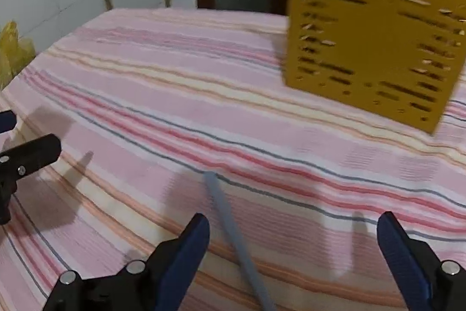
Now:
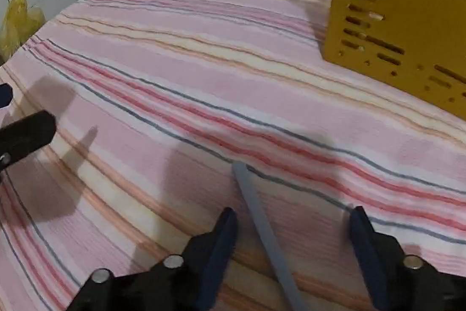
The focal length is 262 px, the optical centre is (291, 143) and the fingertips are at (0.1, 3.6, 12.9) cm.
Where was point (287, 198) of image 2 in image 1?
[250, 200]
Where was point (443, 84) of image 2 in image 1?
[391, 97]
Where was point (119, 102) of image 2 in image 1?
[109, 127]
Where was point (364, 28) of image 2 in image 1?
[317, 55]
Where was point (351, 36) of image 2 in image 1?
[306, 62]
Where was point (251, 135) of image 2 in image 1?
[220, 151]
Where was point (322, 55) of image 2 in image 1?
[283, 81]
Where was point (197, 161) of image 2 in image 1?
[176, 173]
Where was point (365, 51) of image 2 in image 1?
[320, 74]
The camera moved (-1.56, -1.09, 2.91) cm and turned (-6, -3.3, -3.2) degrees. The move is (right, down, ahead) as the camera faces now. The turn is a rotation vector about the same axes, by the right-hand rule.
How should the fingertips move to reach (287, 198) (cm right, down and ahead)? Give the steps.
Same point in image 1: (250, 200)
Lens distortion: small
With the camera's turn undone = (250, 200) rotated by (6, 3.3, 3.2) degrees = (264, 170)
Disparity in y = 170 - 198 = -28 px
Pixels from centre = 170 - 143 = 27 px
Depth = (focal length · move down - pixels from centre · move ahead) / disparity = (262 · (-1.09) - 27 · 2.91) / (-28) = (-285.58 - 78.57) / (-28) = -364.15 / (-28) = 13.0 cm
Right of the camera = (x - centre x) · depth / focal length = (287 - 291) · 13.0 / 262 = -0.2 cm
Down from the camera = (y - centre y) · depth / focal length = (198 - 143) · 13.0 / 262 = 2.7 cm
From the fingertips = (right, down, depth) - fingertips = (-0.2, 2.7, 13.0) - (0.1, 3.6, 12.9) = (-0.3, -0.9, 0.1) cm
Between the fingers? yes
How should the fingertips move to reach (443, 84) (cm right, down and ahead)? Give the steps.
Same point in image 1: (391, 97)
Lens distortion: too large to triangulate
Depth ≈ 17.2 cm
Right of the camera ≈ 11.5 cm
Down from the camera ≈ -4.5 cm
From the fingertips = (right, down, depth) - fingertips = (11.5, -4.5, 17.2) - (0.1, 3.6, 12.9) = (11.4, -8.1, 4.3) cm
Between the fingers? no
